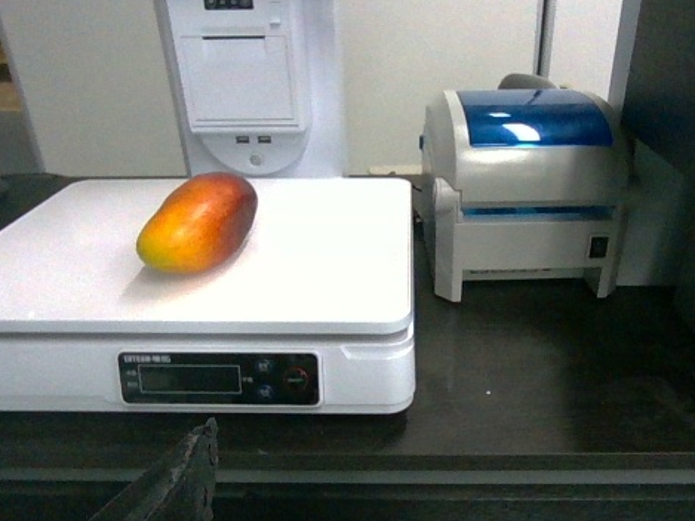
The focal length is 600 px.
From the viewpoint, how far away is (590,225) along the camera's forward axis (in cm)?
52.3

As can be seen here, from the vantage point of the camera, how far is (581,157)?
0.51m

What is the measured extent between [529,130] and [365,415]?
0.28 metres

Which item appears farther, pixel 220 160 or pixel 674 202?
pixel 220 160

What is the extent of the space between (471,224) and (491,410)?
171 mm

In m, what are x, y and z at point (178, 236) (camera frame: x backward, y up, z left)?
(-0.415, 0.015, 0.111)

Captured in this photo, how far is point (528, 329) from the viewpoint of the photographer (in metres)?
0.52

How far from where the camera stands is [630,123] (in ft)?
1.66

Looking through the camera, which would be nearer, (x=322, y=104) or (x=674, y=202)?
(x=674, y=202)

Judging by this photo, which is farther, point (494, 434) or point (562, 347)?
point (562, 347)

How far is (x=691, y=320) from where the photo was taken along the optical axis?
19.82 inches

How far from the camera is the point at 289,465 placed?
0.40 meters

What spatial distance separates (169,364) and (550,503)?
0.28 meters

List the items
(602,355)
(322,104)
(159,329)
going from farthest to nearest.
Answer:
(322,104) > (602,355) > (159,329)

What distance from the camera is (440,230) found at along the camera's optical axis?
21.31 inches

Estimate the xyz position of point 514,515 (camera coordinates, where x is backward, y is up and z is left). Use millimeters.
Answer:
(-405, -181, -118)

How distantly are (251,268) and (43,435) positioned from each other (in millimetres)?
179

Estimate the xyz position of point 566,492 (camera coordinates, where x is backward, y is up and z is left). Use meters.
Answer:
(-0.396, -0.161, -0.152)

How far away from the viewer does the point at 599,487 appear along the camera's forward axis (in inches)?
15.43

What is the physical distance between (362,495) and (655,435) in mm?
208

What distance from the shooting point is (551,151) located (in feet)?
1.66

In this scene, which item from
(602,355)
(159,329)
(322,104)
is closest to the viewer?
(159,329)

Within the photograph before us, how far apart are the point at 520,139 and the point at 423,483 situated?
11.53 inches
